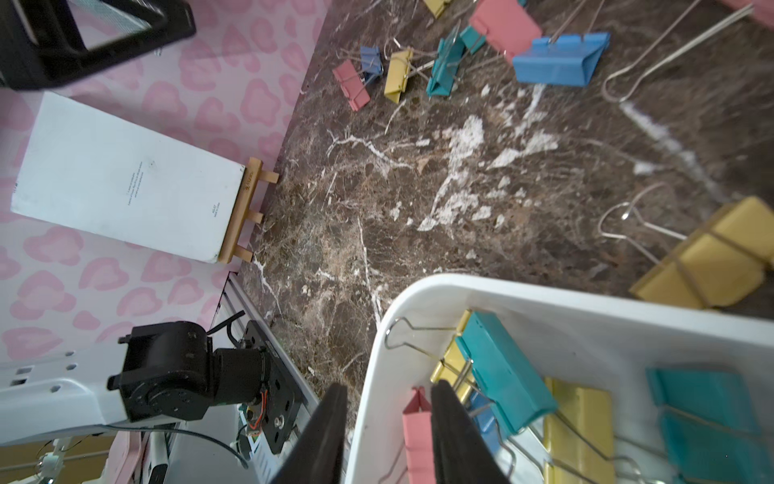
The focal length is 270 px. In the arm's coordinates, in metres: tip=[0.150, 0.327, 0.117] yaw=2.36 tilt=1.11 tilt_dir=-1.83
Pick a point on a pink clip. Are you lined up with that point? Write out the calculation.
Pink clip: pixel (419, 431)
Spot straight below the gripper: (482, 391)
Error right in the image ≈ -0.037 m
Error up in the image ≈ -0.020 m
Image right, in the arm's axes = (cos(yaw), sin(yaw)) = (cos(2.36), sin(2.36)) = (-0.710, 0.704)
Image up, in the arm's axes = (-sin(yaw), cos(yaw)) = (-0.704, -0.710)
Move = error right · image right + error up · image up = -0.037 · (-0.710, 0.704) + (-0.020) · (-0.704, -0.710) = (0.040, -0.012) m
New position = tip + move = (0.150, 0.327) + (0.040, -0.012) = (0.190, 0.315) m
Distance to move = √(0.040² + (-0.012)²) = 0.042 m
Lined up (within 0.02 m)? 0.042 ≥ 0.02, so no
